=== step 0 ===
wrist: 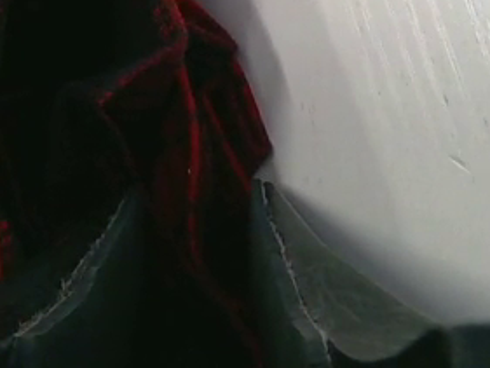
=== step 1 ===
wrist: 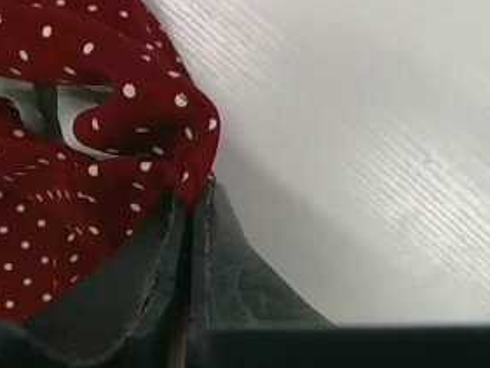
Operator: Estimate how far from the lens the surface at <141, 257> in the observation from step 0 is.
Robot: 5.5 inches.
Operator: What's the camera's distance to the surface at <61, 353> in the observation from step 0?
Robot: 3.1 inches.
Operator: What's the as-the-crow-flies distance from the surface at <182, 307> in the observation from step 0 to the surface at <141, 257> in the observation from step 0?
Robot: 0.5 inches.
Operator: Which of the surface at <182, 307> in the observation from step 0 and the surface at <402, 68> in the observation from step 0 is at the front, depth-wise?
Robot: The surface at <402, 68> in the observation from step 0.
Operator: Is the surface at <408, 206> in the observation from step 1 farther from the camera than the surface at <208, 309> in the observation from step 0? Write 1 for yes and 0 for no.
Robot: 1
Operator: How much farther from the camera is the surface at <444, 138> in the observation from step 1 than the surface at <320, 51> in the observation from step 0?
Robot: 7.0 inches.
